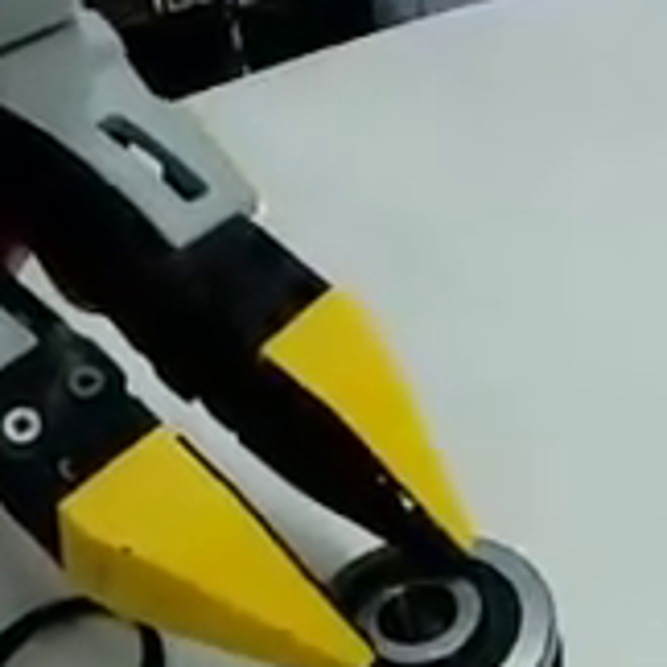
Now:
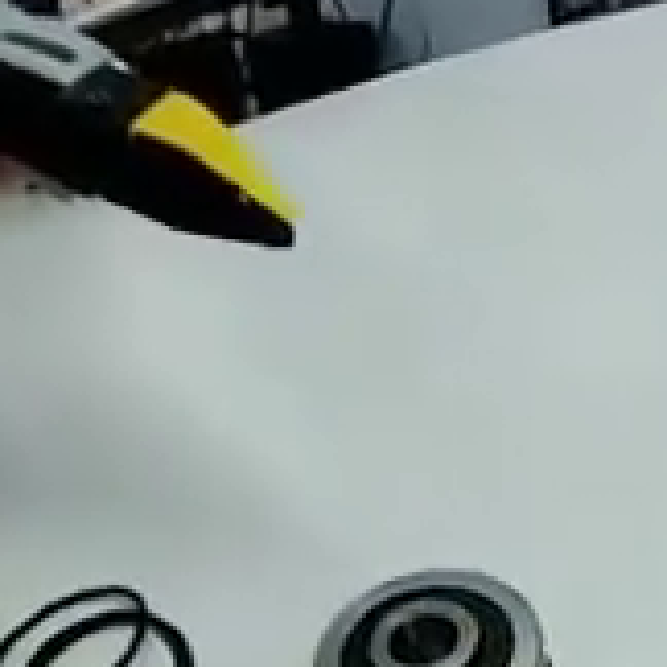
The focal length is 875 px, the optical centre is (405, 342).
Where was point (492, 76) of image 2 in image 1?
[489, 31]
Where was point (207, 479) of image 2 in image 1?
hidden
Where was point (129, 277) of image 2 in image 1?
hidden
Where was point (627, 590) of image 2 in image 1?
[645, 568]
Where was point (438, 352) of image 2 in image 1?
[434, 311]
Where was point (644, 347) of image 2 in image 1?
[655, 304]
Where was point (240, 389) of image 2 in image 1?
hidden
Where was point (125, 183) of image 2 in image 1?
moved
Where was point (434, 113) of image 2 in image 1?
[428, 70]
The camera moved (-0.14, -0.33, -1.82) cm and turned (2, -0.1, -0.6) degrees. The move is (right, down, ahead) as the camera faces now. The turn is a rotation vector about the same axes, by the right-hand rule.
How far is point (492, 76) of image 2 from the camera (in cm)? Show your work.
Same point in image 1: (489, 31)
Lens distortion: too large to triangulate
Depth by eye ≈ 61.1 cm
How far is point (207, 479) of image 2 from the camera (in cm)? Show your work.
Same point in image 1: hidden, so can't triangulate
Depth by eye ≈ 24.1 cm
